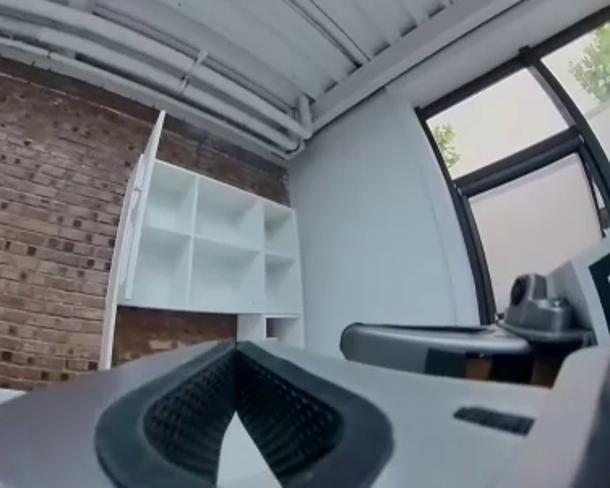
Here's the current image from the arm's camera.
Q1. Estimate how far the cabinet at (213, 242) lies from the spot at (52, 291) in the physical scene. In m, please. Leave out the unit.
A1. 0.78

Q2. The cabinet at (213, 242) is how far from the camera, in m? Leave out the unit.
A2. 1.11

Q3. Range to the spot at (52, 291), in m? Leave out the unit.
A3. 0.69

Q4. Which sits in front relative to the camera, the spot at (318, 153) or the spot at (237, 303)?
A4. spot at (237, 303)

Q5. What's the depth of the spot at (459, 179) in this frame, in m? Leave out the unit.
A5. 1.55

